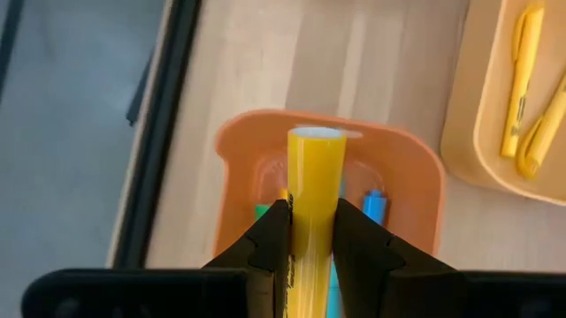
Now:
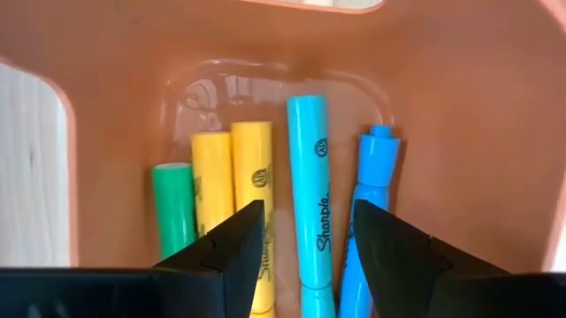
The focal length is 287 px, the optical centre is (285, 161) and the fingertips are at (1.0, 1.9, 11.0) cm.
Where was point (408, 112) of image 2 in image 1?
[391, 185]
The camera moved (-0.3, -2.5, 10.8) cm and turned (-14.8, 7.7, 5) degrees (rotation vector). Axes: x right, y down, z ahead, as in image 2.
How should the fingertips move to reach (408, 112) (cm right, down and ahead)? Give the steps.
Same point in image 1: (391, 185)
Lens distortion: small
Without the rotation = (391, 185) rotated by (14.8, -7.7, -5) degrees = (349, 103)
Shift in x = 349 − 408 = -59 px
Pixels from centre = 349 − 285 = 64 px
Depth = (focal length × move right − pixels from centre × move ahead) ÷ shift = (287 × (-0.3) − 64 × 10.8) ÷ (-59) = (-86.1 − 691.2) ÷ (-59) = -777.3 ÷ (-59) = 13.2 cm
Right of the camera = (x − centre x) × depth ÷ focal length = (408 − 285) × 13.2 ÷ 287 = 5.7 cm
Down from the camera = (y − centre y) × depth ÷ focal length = (112 − 161) × 13.2 ÷ 287 = -2.3 cm
From the fingertips = (right, down, depth) − fingertips = (5.7, -2.3, 13.2) − (1.0, 1.9, 11.0) = (4.7, -4.2, 2.2) cm
If I closed now, would that point be between the fingertips? no
